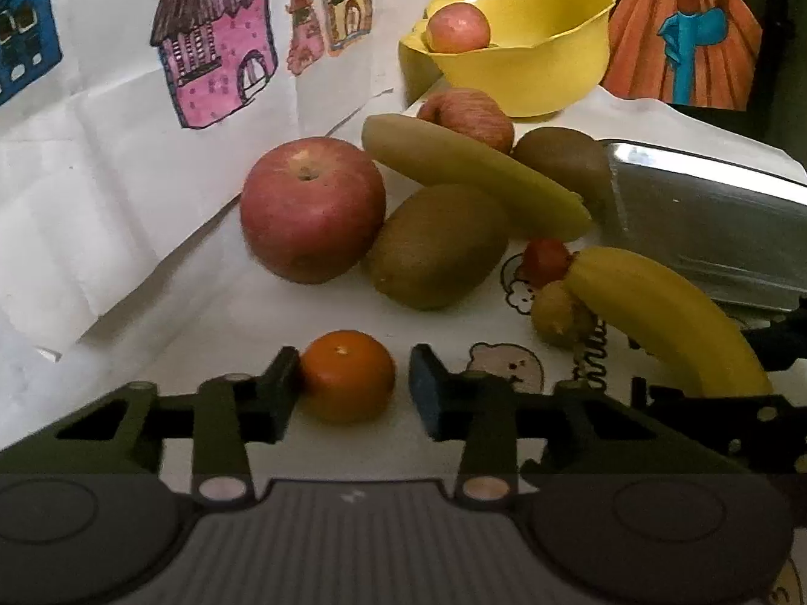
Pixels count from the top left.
the yellow bowl at (532, 72) is the destination; in depth from the camera, the small orange at (347, 375) goes farther
The small red fruit at (546, 257) is the target; the vertical direction the small orange at (347, 375) needs to travel in the image is up.
If the robot picked up the small orange at (347, 375), it would carry it to the yellow bowl at (532, 72) by moving it to the right in the frame.
